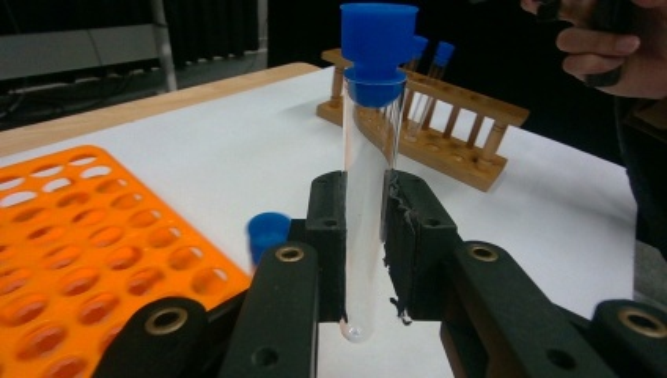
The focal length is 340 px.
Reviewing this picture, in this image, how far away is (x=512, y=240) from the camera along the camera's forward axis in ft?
1.01

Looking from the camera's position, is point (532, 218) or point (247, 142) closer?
point (532, 218)

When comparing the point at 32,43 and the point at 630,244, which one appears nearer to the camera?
the point at 630,244

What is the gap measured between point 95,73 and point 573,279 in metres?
2.31

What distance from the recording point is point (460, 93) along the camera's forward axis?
35.7 cm

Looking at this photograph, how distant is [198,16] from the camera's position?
217.5 centimetres

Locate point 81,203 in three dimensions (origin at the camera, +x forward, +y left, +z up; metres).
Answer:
(0.218, 0.162, -0.009)

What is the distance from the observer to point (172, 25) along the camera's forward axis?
6.812 feet

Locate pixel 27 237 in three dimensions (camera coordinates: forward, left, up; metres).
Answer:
(0.190, 0.172, -0.026)

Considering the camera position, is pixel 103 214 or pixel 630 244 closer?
pixel 103 214

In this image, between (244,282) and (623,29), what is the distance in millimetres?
332

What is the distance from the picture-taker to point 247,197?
314 millimetres

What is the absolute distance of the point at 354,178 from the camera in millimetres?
80

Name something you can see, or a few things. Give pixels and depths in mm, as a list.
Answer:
- orange rack (87, 237): 195 mm
- upright blue-capped tube (368, 196): 82 mm

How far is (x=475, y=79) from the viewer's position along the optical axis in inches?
36.53

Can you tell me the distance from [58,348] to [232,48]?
8.696 ft

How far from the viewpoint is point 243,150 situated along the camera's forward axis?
0.38 metres

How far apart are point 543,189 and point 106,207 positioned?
0.42 m
